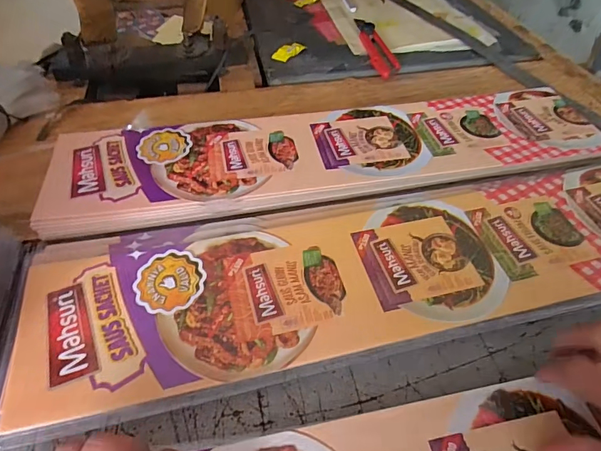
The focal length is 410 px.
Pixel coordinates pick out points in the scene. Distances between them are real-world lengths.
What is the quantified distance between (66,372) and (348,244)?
22.3cm

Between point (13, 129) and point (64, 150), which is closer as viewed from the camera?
point (64, 150)

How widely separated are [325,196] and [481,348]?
179mm

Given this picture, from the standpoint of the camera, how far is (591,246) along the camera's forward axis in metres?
0.352

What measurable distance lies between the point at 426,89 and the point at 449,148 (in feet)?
0.444

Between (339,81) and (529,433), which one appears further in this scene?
(339,81)

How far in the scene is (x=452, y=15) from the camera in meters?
0.678

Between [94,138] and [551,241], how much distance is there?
44.2 centimetres

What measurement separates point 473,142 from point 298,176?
0.614 feet

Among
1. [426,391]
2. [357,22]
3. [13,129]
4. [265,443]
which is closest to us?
[265,443]

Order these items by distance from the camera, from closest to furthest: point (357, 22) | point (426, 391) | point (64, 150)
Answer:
point (426, 391)
point (64, 150)
point (357, 22)

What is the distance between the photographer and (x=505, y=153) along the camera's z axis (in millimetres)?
413

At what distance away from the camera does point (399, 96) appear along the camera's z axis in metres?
0.511

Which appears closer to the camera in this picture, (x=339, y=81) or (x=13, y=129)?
(x=13, y=129)

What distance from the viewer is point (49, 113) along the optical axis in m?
0.473

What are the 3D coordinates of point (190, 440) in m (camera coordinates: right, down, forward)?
(-0.070, 0.136, 0.262)

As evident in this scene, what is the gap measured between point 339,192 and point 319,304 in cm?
11.7

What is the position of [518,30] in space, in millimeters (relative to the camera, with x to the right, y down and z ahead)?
(348, -312, 661)

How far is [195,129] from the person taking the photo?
43.5cm

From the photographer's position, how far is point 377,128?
44.2 cm

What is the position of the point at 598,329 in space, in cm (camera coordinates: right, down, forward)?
(17.7, 6.1, 24.5)

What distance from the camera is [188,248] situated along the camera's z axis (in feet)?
1.115

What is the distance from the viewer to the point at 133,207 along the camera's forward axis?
358mm
